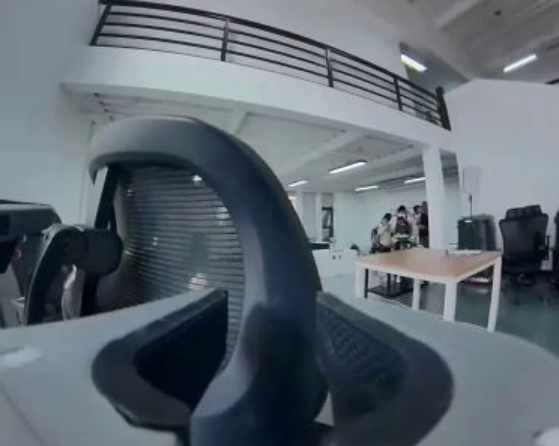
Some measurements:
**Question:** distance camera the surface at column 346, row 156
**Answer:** Around 15.9 feet

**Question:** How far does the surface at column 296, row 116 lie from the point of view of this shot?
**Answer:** Around 8.0 feet

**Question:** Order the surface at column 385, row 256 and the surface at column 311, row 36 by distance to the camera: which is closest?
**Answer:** The surface at column 385, row 256

